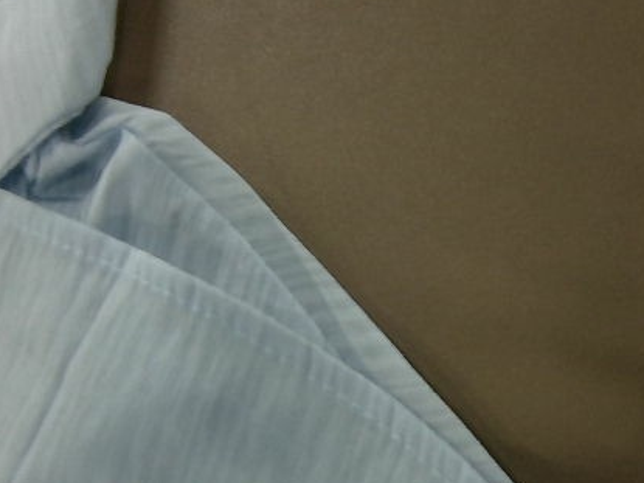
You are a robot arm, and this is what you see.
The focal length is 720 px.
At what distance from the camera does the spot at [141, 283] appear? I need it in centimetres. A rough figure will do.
18 cm from the camera.

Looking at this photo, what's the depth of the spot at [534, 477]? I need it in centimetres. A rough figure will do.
About 15 cm from the camera.

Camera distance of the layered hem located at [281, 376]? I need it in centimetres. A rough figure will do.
It's about 16 cm away.

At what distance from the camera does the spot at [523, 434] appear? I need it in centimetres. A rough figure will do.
Maybe 15 cm.

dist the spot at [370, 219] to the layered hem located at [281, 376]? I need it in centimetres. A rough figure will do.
Straight line: 4 cm.

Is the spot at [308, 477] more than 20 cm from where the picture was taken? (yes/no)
No.

